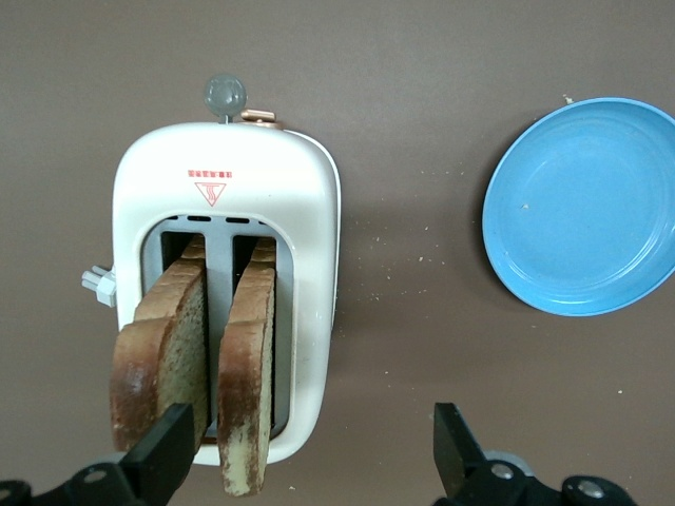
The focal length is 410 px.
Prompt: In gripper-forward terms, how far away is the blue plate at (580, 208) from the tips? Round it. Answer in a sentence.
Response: The approach-axis offset between the TCP and the blue plate at (580, 208) is 23cm.

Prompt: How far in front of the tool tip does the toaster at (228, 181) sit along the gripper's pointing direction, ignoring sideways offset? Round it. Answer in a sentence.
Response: Moving straight along its axis, the tool tip reaches the level of the toaster at (228, 181) after 7cm.

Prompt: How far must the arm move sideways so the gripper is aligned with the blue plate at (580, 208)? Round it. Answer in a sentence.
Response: Laterally, the blue plate at (580, 208) lies away from the gripper tips by 24cm right.

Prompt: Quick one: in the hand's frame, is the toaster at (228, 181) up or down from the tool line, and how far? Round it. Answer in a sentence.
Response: The gripper's vertical error to the toaster at (228, 181), expressed in its own frame, is 10cm up.

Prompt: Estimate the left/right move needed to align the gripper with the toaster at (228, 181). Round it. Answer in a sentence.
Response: The lateral offset of the toaster at (228, 181) from the gripper fingertips is 5cm left.

